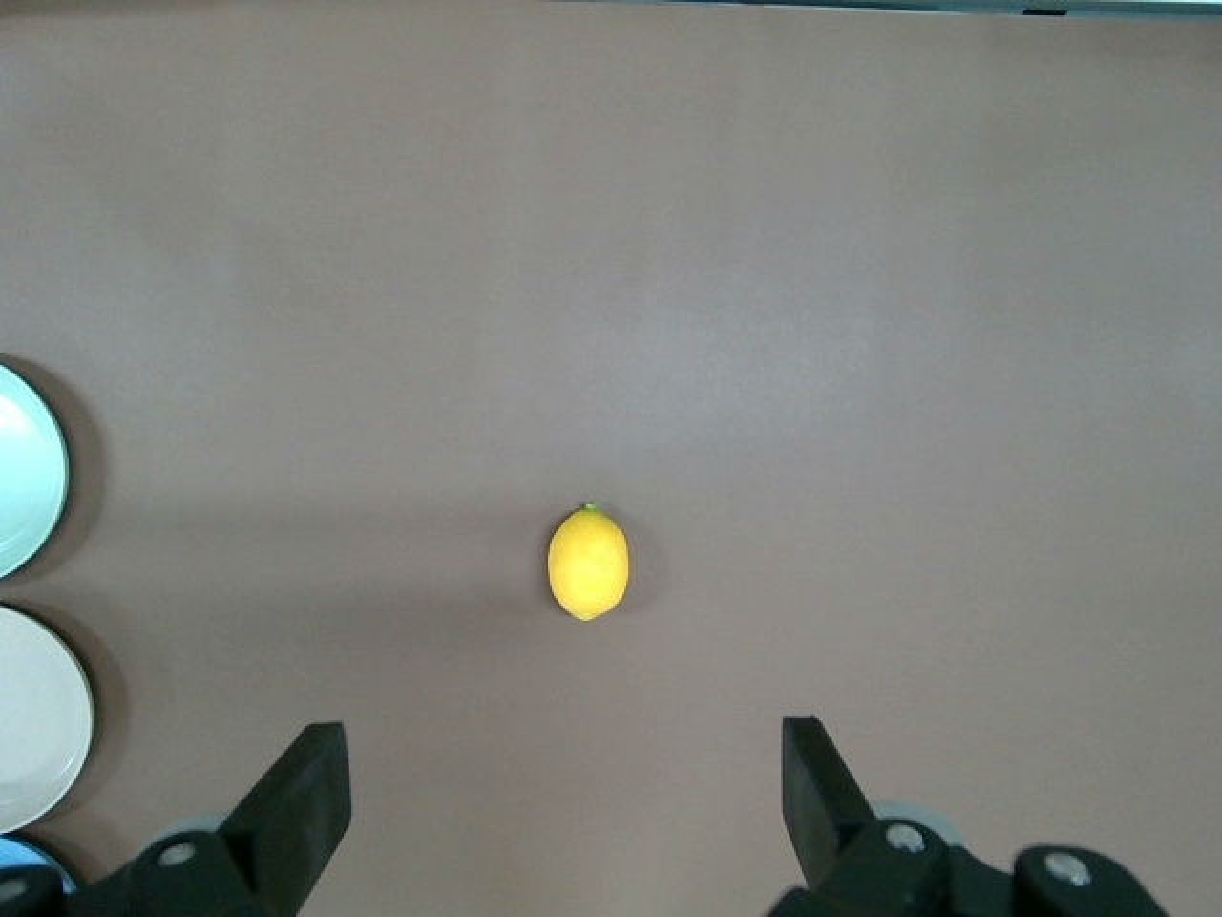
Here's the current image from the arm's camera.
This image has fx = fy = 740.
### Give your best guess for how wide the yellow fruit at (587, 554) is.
76 mm

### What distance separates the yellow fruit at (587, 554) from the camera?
585 mm

